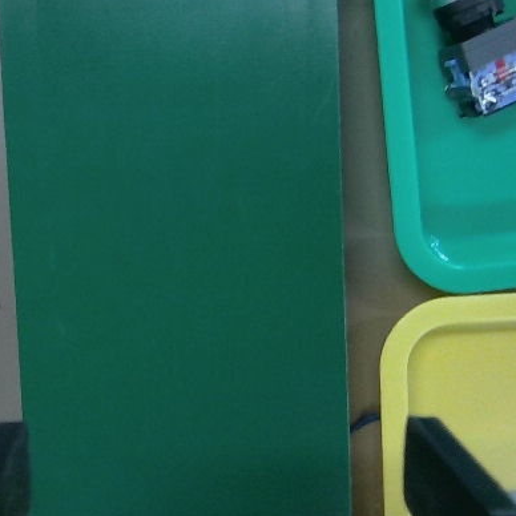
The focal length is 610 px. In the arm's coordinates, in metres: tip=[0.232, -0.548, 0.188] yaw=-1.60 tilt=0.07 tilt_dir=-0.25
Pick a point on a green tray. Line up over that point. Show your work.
Green tray: pixel (491, 192)
Going straight down, the gripper lands at: (191, 334)
Gap right in the picture ≈ 0.172 m
Gap up in the picture ≈ 0.063 m
Picture right, in the arm's axes = (cos(yaw), sin(yaw)) = (cos(-1.60), sin(-1.60)) = (-0.029, -1.000)
Picture up, in the arm's axes = (-sin(yaw), cos(yaw)) = (1.000, -0.029)
Move = gap right · picture right + gap up · picture up = 0.172 · (-0.029, -1.000) + 0.063 · (1.000, -0.029) = (0.058, -0.174) m
Target = tip + move = (0.232, -0.548) + (0.058, -0.174) = (0.290, -0.722) m
Distance to move = √(0.058² + (-0.174)²) = 0.183 m
Lined up before moving (within 0.02 m)? 0.183 ≥ 0.02, so no
